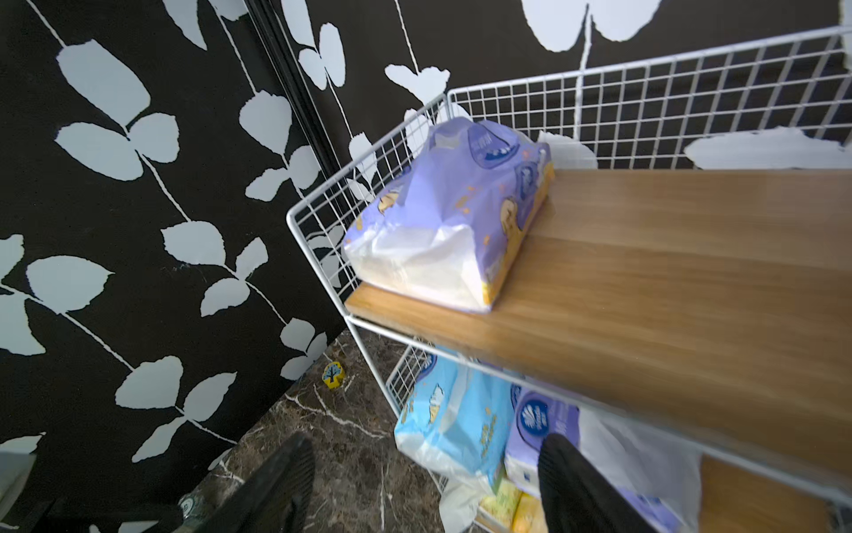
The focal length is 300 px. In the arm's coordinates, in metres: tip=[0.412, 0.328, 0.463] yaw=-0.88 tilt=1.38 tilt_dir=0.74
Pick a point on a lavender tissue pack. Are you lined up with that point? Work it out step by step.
Lavender tissue pack: pixel (433, 241)
Going straight down, the gripper lands at: (443, 483)
Error right in the image ≈ 0.010 m (measured parallel to the ground, though from here the point appears left of the landing spot)
Error up in the image ≈ 0.075 m
Image right, in the arm's axes = (cos(yaw), sin(yaw)) = (cos(-0.88), sin(-0.88)) = (0.637, -0.771)
Image up, in the arm's axes = (-sin(yaw), cos(yaw)) = (0.771, 0.637)
Move = error right × image right + error up × image up = 0.010 × (0.637, -0.771) + 0.075 × (0.771, 0.637) = (0.064, 0.040) m
New position = tip + move = (0.412, 0.328) + (0.064, 0.040) = (0.476, 0.368) m
Length of the move = √(0.064² + 0.040²) = 0.075 m
Lined up (within 0.02 m)? 0.075 ≥ 0.02, so no
